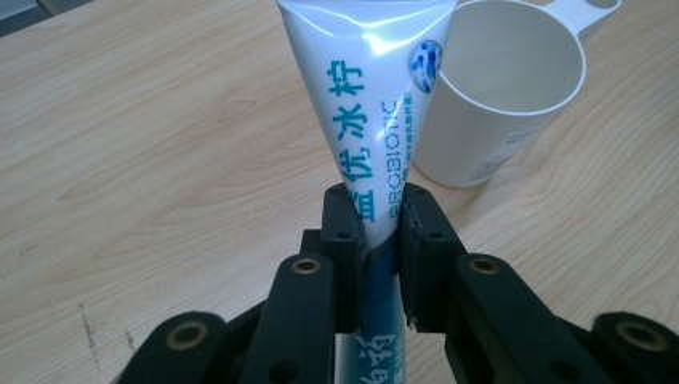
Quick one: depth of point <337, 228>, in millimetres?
Approximately 81 millimetres.

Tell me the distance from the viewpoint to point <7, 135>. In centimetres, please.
About 26.7 centimetres from the camera.

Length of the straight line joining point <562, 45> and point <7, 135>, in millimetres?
Looks like 385 millimetres.

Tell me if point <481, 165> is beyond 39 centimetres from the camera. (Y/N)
N

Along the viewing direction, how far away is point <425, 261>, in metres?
0.078 metres, roughly.

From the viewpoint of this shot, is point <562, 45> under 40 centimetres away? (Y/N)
Y

